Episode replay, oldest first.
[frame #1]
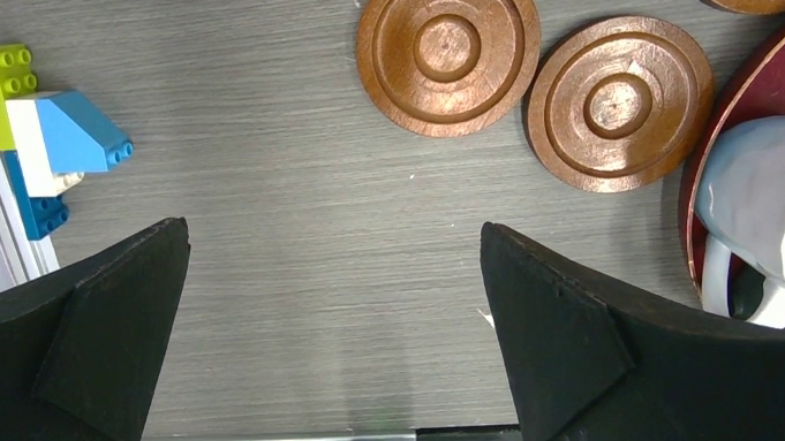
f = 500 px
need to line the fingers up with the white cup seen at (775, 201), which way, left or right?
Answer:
right
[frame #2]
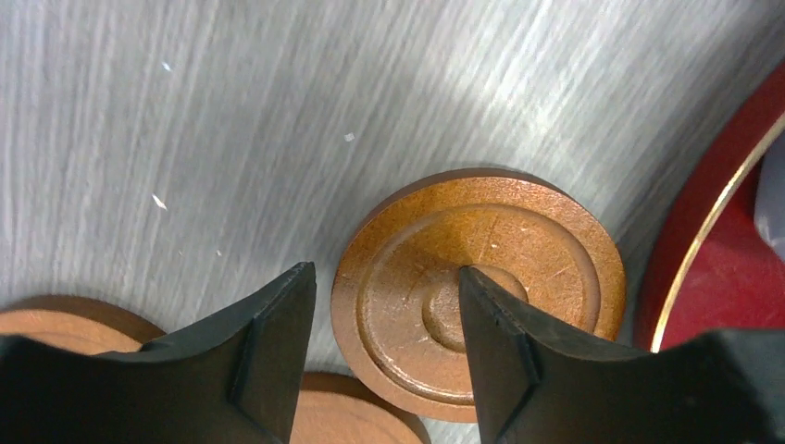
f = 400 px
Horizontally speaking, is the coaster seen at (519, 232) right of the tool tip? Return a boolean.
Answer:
true
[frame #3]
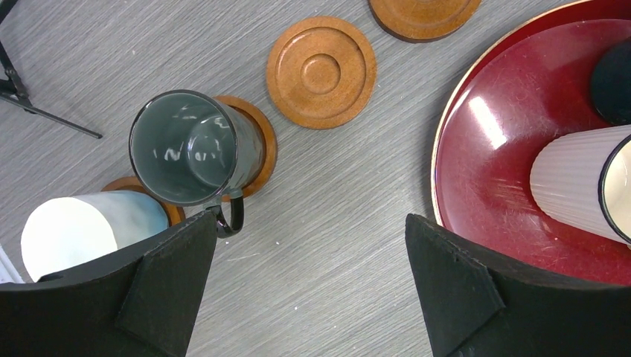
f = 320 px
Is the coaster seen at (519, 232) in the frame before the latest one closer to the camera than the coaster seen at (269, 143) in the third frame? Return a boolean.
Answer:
true
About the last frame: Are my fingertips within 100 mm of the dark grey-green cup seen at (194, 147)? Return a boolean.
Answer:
false
